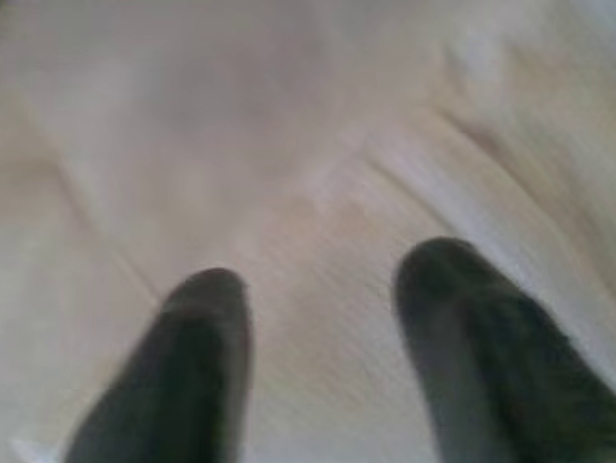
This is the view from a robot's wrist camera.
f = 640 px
Prompt: Find the distance between pixel (x=189, y=26) and the camera.
Response: Seen from the camera, pixel (x=189, y=26) lies at a depth of 487 mm.

Prompt: Could you tell me how far apart pixel (x=28, y=202) and pixel (x=31, y=96) really are?
Response: A string stretched from pixel (x=28, y=202) to pixel (x=31, y=96) would measure 126 mm.

Prompt: Is it pixel (x=151, y=40) or pixel (x=213, y=143) that's closer to the camera?
Response: Out of pixel (x=151, y=40) and pixel (x=213, y=143), closest to the camera is pixel (x=213, y=143).

Prompt: In this picture, how far from the camera is pixel (x=191, y=106)?
Response: Pixel (x=191, y=106) is at a depth of 437 mm.

Prompt: What depth does the camera see pixel (x=31, y=96) at?
Response: From where the picture was taken, pixel (x=31, y=96) is about 534 mm away.

